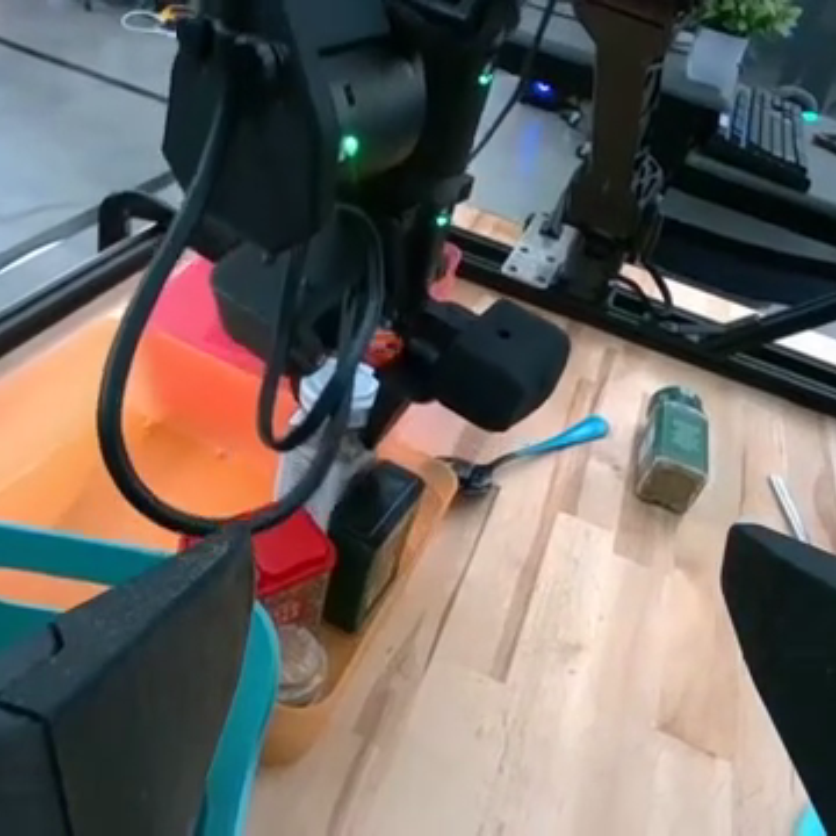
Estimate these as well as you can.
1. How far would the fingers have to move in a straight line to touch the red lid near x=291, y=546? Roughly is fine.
Close to 26 centimeters.
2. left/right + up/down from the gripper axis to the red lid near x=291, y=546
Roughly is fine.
You'd move 7 centimeters to the left and 12 centimeters down.
